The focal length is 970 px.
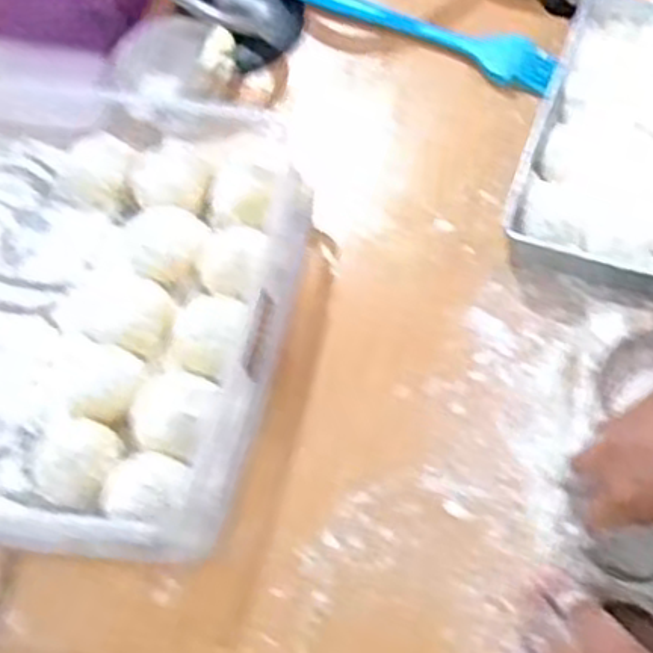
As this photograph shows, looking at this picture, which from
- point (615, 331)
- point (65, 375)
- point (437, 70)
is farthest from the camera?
point (437, 70)

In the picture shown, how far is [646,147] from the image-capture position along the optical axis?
2.041 ft

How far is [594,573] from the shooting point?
0.51 meters

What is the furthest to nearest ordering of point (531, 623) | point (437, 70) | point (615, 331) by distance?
point (437, 70), point (615, 331), point (531, 623)

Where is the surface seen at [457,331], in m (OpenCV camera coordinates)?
(0.084, 0.003, 0.616)

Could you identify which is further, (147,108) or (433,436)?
(147,108)

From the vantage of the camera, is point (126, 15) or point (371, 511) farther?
point (126, 15)

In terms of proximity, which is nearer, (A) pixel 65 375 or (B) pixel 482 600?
(B) pixel 482 600

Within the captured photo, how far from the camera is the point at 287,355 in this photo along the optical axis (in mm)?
619

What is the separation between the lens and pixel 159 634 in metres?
0.57

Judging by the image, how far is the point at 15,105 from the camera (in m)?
0.73

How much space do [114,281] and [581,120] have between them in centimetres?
32.8

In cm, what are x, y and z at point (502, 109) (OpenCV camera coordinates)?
(12.8, -15.8, 68.9)

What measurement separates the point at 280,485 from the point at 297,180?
0.21 metres

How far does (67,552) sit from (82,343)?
127 millimetres

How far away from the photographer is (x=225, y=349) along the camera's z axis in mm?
608

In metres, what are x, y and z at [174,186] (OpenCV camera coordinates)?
(-0.098, -0.094, 0.669)

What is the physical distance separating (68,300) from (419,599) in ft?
0.97

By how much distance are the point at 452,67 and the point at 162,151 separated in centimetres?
21.8

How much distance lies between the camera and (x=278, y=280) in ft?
2.11

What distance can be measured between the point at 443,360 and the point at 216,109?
0.22m

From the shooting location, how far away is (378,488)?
22.84 inches

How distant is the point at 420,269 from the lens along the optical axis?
2.103ft
